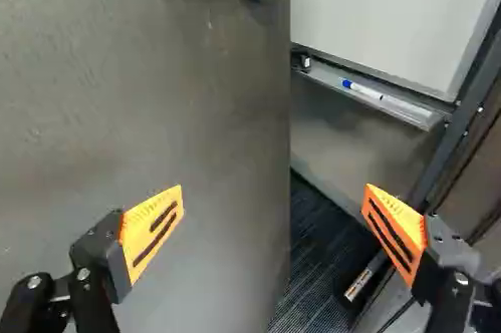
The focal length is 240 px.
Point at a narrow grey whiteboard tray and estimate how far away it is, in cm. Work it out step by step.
Position in the image: (381, 96)
Endpoints: (310, 69), (441, 122)
Apparent size = √((441 - 310)² + (122 - 69)²) = 141 px
Physical size ≈ 39.2 cm
Depth = focal length × physical size / apparent size = 240 × 39.2 / 141 = 66.7 cm
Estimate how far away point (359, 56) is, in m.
0.654
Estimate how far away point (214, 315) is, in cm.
40.3
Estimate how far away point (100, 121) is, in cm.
15.2
